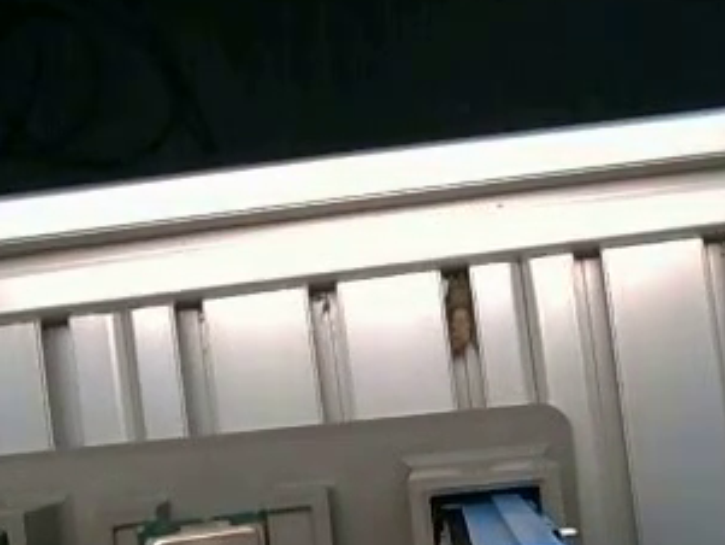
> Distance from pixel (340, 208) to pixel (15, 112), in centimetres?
~99.7 cm
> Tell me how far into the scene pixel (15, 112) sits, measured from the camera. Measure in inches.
Depth: 47.0 in.
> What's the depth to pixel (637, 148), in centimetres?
I'd say 28.5 cm.
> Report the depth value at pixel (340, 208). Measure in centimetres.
It's 29.3 cm away.
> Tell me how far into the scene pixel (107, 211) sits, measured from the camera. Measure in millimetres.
Maybe 297 mm.
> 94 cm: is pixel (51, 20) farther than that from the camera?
yes
